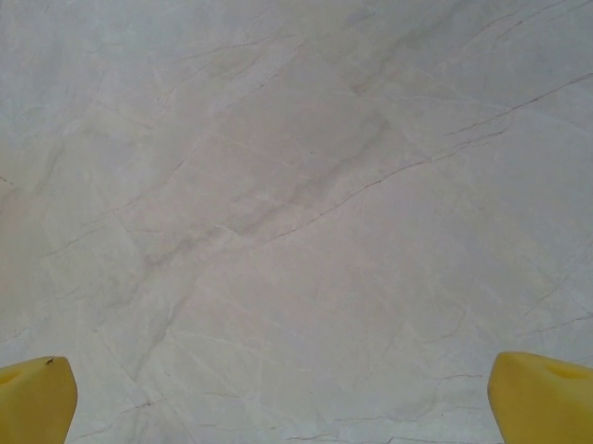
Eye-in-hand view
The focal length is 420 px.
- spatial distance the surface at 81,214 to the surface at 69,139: 52 millimeters
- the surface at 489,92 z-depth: 172 millimeters
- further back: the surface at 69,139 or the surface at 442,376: the surface at 69,139
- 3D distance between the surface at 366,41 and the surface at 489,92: 59 millimeters
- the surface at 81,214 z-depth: 261 millimeters
